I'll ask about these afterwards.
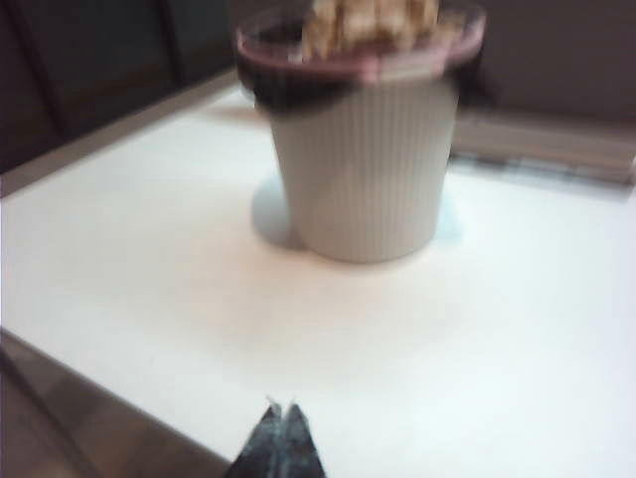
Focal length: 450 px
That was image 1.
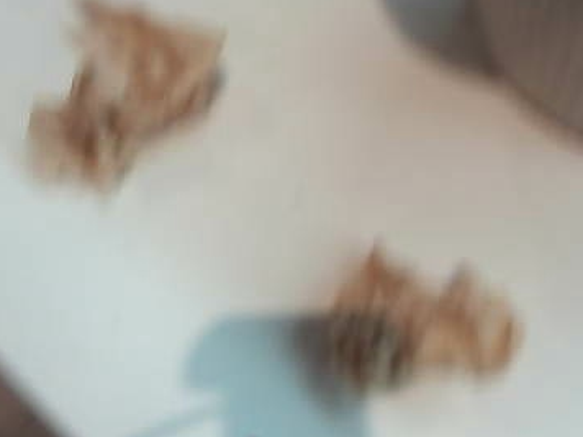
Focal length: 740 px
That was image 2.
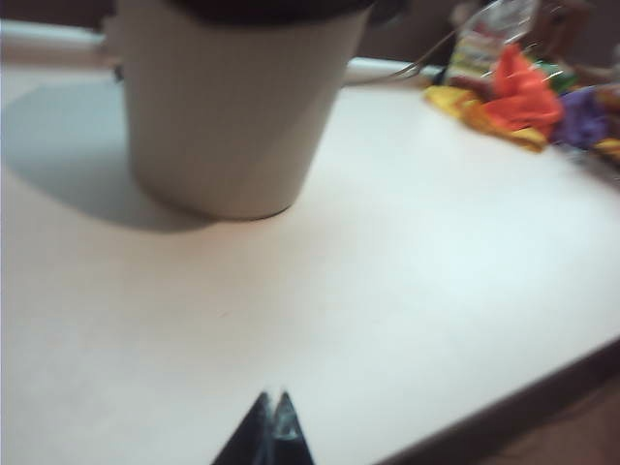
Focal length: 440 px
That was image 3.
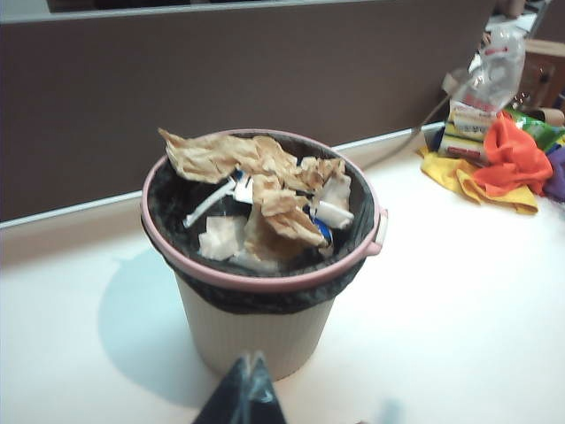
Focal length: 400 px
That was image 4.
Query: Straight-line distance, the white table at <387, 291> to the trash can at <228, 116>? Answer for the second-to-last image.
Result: 22 cm
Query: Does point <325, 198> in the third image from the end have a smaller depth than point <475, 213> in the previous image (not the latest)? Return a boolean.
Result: true
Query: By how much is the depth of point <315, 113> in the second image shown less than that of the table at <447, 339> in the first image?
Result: 7 cm
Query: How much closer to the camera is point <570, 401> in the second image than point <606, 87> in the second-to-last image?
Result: 60 cm
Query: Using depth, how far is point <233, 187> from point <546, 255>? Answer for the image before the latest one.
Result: 40 cm
